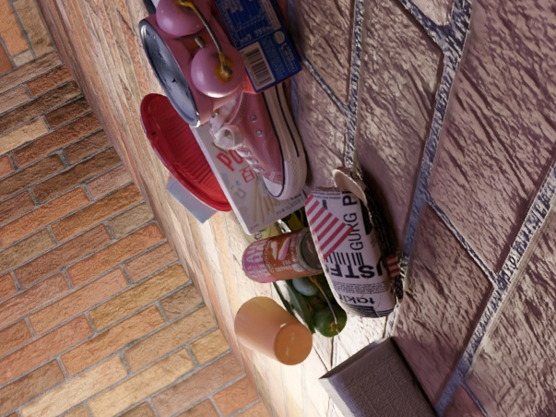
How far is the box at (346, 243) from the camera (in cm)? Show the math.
Edges: (332, 170), (393, 309)
Physical span ≈ 14.8 cm
Apparent span = √((393 - 332)² + (309 - 170)²) = 152 px
Focal length ≈ 850 px
Distance from the camera = focal length · physical span / apparent span = 850 · 14.8 / 152 = 82.8 cm
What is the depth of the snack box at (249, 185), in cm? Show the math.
Edges: (207, 123), (270, 225)
Physical span ≈ 14.8 cm
Apparent span = √((270 - 207)² + (225 - 123)²) = 120 px
Distance from the camera = focal length · physical span / apparent span = 850 · 14.8 / 120 = 104.8 cm
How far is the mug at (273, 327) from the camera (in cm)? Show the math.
Edges: (238, 308), (308, 355)
Physical span ≈ 11.6 cm
Apparent span = √((308 - 238)² + (355 - 308)²) = 84 px
Distance from the camera = focal length · physical span / apparent span = 850 · 11.6 / 84 = 117.4 cm
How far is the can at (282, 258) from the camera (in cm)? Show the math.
Edges: (243, 269), (316, 250)
Physical span ≈ 9.5 cm
Apparent span = √((316 - 243)² + (269 - 250)²) = 75 px
Distance from the camera = focal length · physical span / apparent span = 850 · 9.5 / 75 = 107.7 cm
